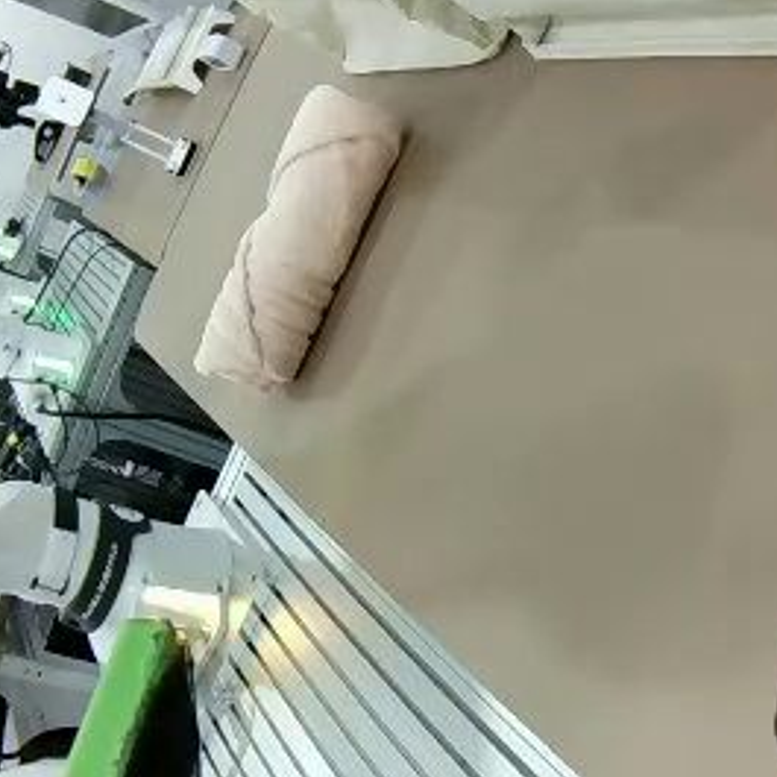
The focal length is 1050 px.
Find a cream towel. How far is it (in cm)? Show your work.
Location: (338, 153)
Edges: (238, 379), (361, 103)
Size in the image = √((361 − 238)² + (379 − 103)²) = 302 px
Real size ≈ 20.7 cm
Distance from the camera = focal length × real size / size in the image = 1050 × 20.7 / 302 = 72.0 cm
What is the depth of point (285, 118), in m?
1.032
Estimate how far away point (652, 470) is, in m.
0.426
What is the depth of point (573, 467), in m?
0.466
